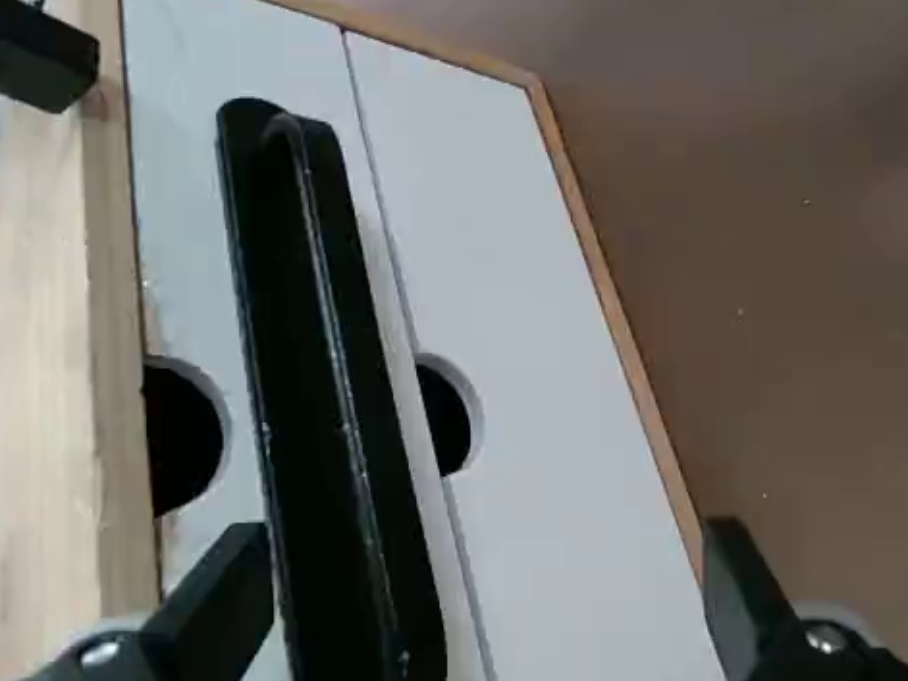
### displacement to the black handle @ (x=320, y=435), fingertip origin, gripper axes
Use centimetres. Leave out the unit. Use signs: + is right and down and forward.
(-4.7, -0.6, +3.7)

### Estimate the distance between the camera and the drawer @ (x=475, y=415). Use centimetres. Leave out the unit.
24.9

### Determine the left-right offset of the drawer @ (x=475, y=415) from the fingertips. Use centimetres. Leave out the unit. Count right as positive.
-1.2

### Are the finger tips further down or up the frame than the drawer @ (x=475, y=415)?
down

